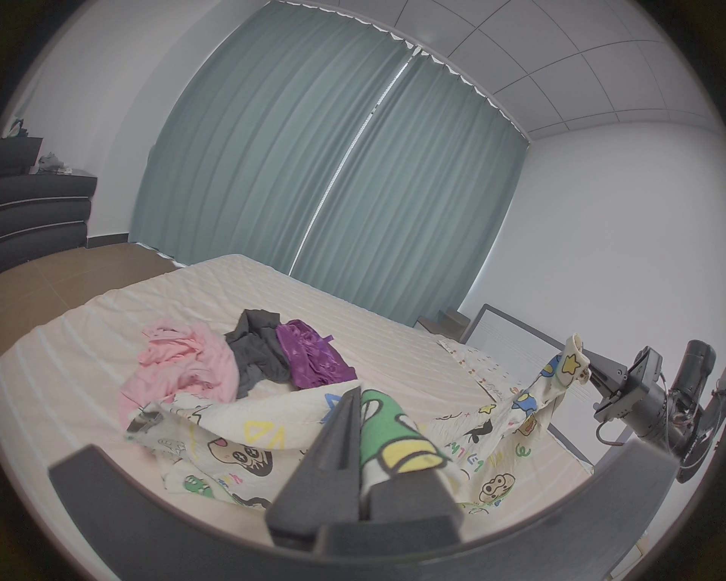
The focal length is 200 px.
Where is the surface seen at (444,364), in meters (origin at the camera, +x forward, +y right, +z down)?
(1.016, 0.472, 0.416)

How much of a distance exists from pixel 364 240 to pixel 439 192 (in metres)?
0.786

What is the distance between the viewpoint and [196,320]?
0.433 m

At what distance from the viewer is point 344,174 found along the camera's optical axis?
1.343 m

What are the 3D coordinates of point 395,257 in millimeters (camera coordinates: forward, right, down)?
(1611, 283, -279)

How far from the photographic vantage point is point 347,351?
704mm

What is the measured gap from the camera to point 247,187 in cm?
123.7

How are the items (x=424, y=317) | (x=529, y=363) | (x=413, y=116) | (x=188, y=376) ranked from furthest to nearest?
(x=424, y=317) → (x=413, y=116) → (x=529, y=363) → (x=188, y=376)

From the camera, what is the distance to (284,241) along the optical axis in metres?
1.404

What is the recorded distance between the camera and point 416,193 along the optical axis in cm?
148.2

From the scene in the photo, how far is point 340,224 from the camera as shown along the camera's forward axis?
57.12 inches

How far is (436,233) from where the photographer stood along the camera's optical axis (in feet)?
5.310

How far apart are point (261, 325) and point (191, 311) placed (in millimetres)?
243

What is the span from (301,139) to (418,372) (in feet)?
5.541

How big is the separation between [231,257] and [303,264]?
1.840 feet

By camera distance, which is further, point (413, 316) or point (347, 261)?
point (413, 316)

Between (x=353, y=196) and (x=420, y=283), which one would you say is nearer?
(x=353, y=196)

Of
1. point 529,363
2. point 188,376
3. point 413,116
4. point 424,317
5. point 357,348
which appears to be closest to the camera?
point 188,376

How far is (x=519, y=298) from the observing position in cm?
129.6

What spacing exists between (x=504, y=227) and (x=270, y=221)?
7.113 ft

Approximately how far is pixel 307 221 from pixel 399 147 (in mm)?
945

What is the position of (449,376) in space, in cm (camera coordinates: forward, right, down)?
(89.0, 44.6, 43.5)

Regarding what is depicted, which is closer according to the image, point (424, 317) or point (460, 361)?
point (460, 361)
